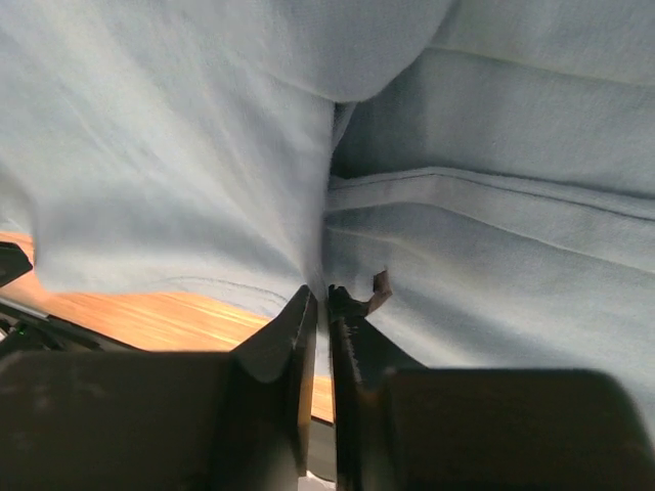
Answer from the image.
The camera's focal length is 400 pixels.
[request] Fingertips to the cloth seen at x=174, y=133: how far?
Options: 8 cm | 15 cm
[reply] 8 cm
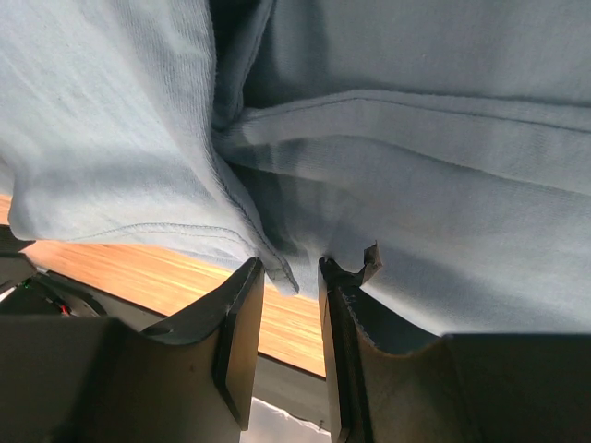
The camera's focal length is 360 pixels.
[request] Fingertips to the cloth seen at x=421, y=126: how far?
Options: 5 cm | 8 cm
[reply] 8 cm
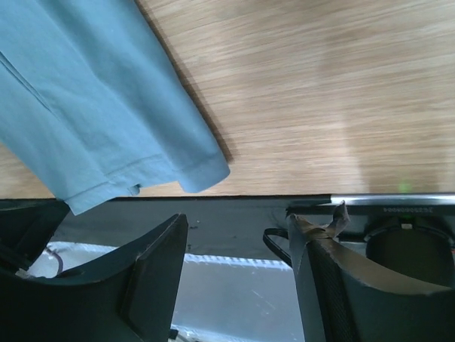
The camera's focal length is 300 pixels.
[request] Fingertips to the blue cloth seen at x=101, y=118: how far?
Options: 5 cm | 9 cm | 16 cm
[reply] 16 cm
